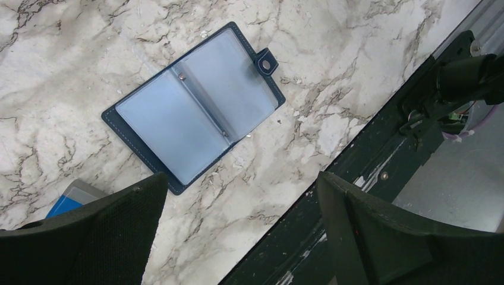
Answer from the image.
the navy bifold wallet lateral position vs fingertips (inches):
left by 2.3
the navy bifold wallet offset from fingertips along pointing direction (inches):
4.0
